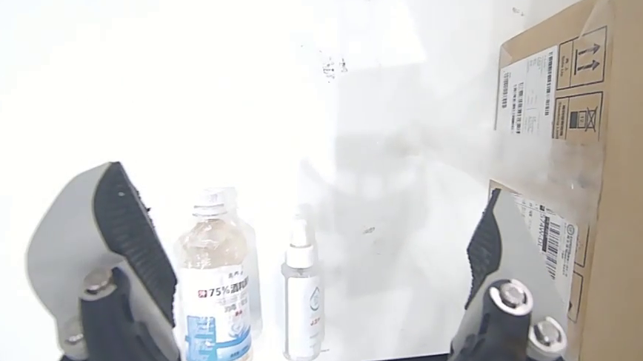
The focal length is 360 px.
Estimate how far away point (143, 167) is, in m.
0.35
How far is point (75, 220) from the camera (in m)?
0.09
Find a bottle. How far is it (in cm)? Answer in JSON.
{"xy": [300, 270], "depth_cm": 33.9}
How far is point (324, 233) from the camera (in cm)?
36.5
